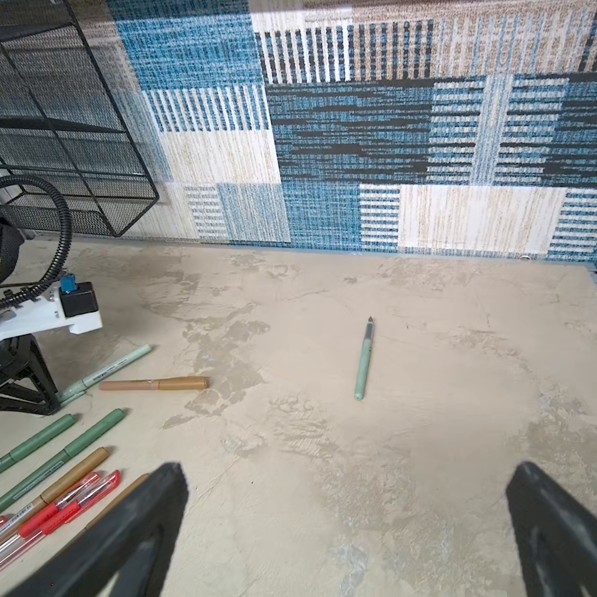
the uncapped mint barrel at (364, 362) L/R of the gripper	right
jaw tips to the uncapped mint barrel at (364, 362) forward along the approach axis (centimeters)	28
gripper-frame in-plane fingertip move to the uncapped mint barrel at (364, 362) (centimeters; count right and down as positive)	(3, 17)
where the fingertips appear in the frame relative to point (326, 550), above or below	above
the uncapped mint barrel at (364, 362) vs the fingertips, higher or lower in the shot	higher
